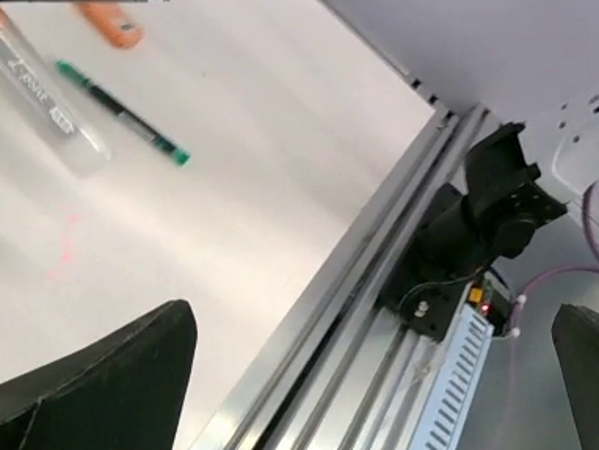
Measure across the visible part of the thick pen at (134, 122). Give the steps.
Physical span ≈ 11.6 cm
Edges: (56, 62), (186, 161)
Apparent span = sqrt((186 - 56)^2 + (161 - 62)^2) = 163 px
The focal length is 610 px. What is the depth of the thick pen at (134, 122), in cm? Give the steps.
Depth = focal length * physical span / apparent span = 610 * 11.6 / 163 = 43.4 cm
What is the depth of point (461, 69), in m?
0.814
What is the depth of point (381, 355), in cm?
49.7
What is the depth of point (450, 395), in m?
0.516
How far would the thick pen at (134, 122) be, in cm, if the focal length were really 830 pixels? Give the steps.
Depth = focal length * physical span / apparent span = 830 * 11.6 / 163 = 59.1 cm
